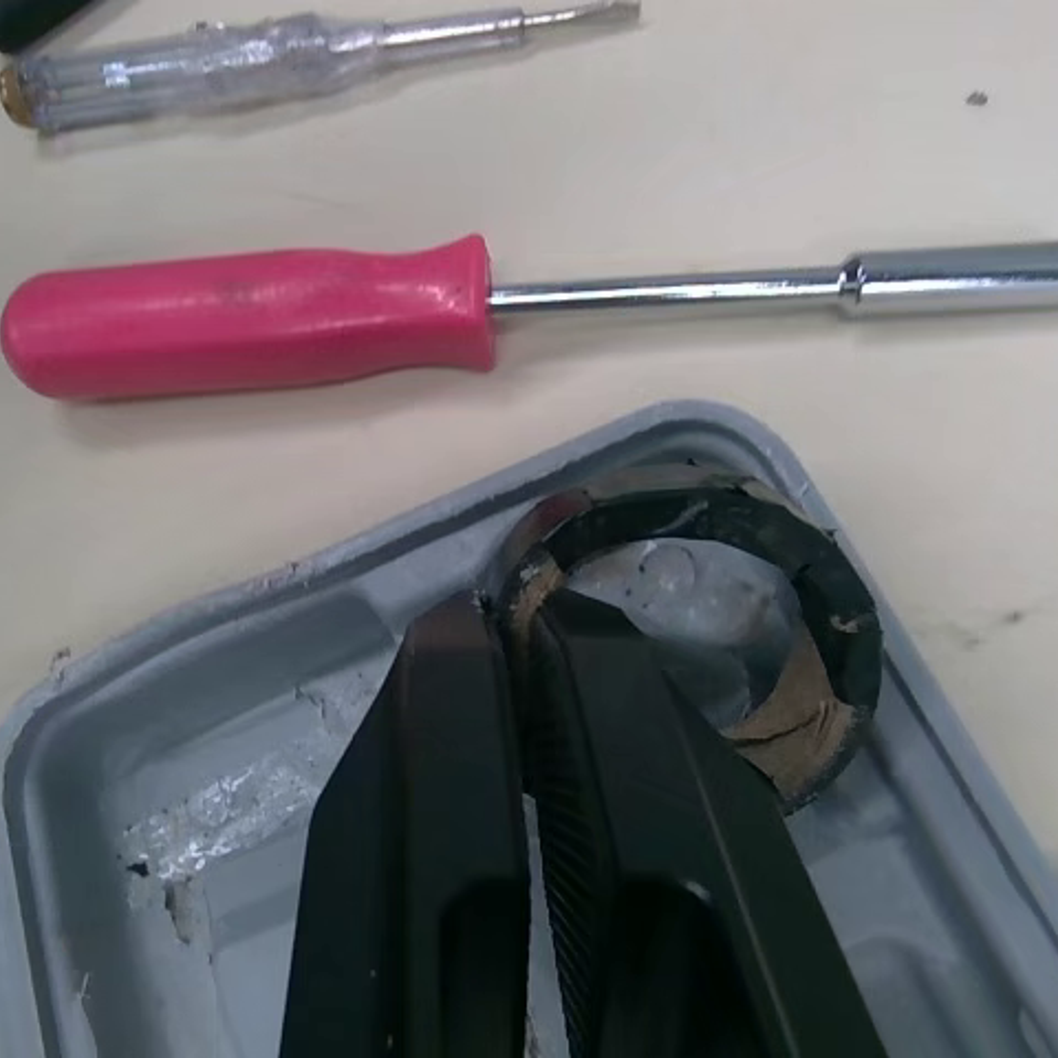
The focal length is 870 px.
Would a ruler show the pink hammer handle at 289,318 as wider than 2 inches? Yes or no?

no

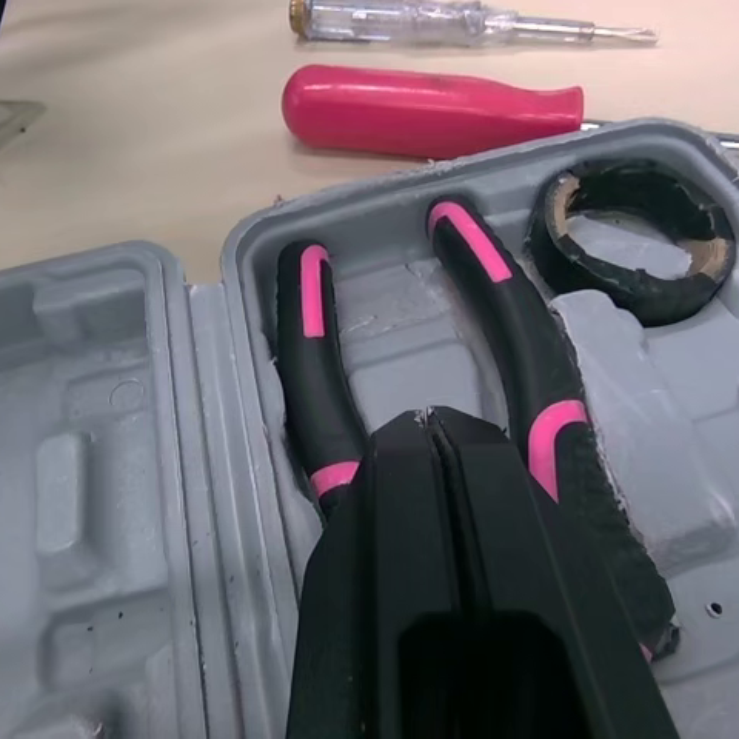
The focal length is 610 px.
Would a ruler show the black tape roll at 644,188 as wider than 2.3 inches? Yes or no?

no

